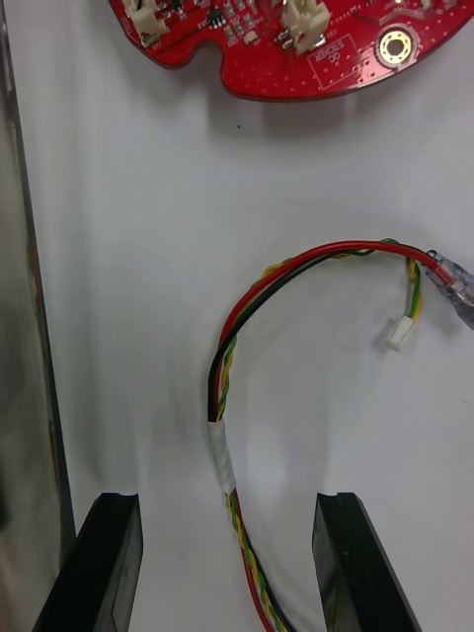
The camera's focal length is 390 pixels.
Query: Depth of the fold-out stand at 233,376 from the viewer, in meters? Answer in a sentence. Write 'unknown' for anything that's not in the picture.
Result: unknown
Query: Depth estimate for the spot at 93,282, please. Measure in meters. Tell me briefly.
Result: Looks like 0.099 m.
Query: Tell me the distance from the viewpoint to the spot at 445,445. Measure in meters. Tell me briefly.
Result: Estimated at 0.112 m.
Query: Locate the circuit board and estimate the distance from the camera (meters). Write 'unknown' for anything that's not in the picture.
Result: 285,45, 0.075 m
